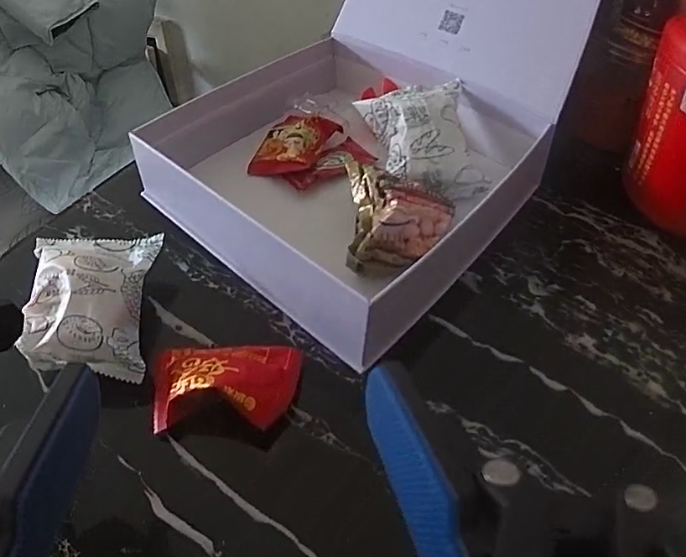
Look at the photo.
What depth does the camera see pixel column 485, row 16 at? Its depth is about 36.7 centimetres.
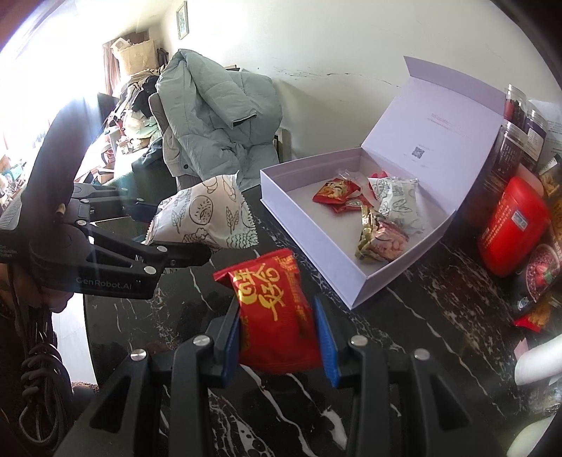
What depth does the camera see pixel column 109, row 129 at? Its depth is about 187.3 centimetres.
